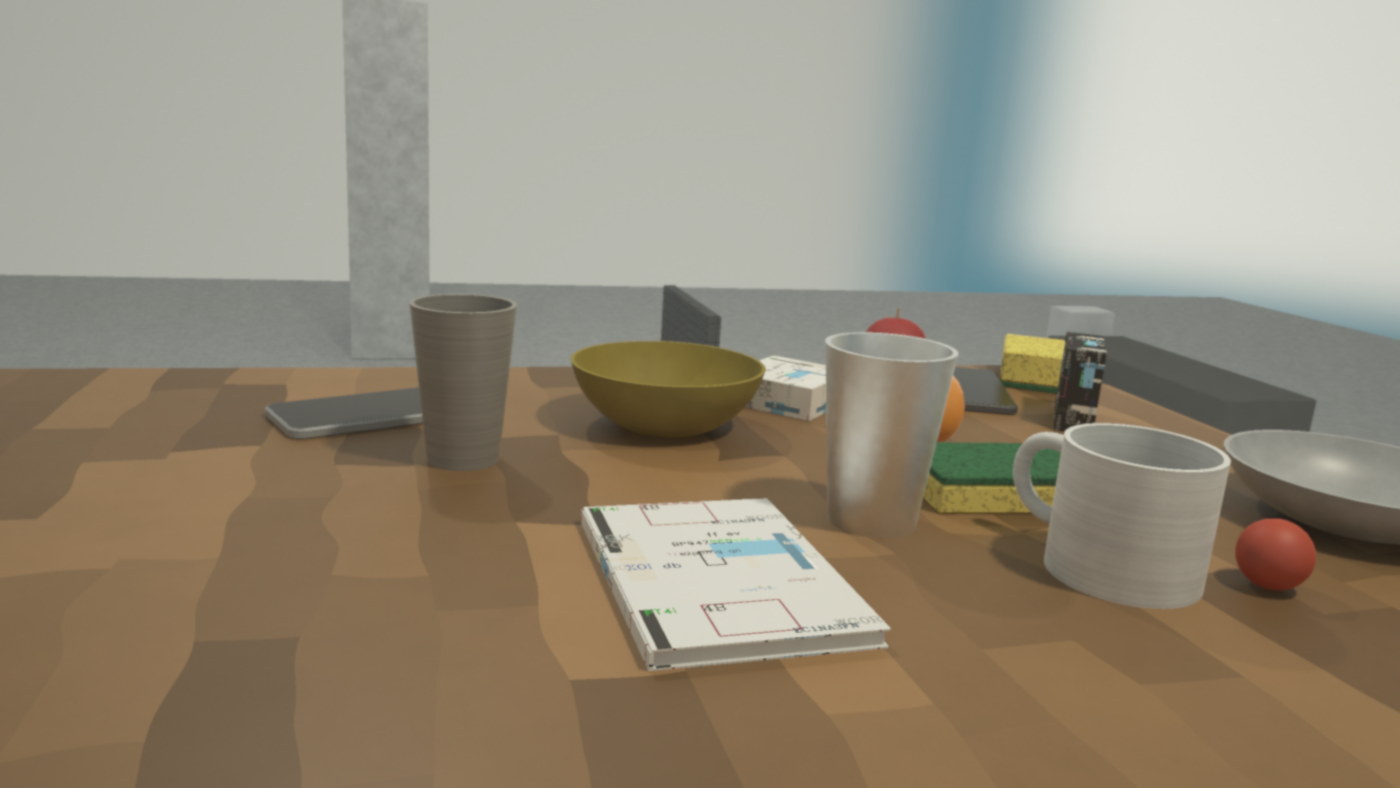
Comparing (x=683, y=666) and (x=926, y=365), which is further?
(x=926, y=365)

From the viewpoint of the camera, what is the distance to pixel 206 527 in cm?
56.7

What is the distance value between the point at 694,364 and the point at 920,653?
1.398 feet

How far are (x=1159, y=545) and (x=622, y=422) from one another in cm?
38.2

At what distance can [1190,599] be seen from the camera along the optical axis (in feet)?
1.798

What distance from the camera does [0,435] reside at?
2.267 ft

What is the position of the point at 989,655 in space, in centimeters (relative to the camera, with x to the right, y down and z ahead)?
(13.7, 12.4, 48.2)

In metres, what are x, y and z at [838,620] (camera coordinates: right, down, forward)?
(0.066, 0.108, 0.485)

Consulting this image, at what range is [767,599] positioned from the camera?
0.501 m

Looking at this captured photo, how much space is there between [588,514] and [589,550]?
0.030 metres

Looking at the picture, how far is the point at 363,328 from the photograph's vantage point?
3511 millimetres

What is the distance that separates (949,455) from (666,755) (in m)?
0.367

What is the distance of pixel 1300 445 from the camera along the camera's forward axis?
76.1 centimetres

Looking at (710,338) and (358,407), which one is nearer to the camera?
(358,407)

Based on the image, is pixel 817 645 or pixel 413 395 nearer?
pixel 817 645

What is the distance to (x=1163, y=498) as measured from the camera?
0.527 metres

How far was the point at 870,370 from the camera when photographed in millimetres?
579
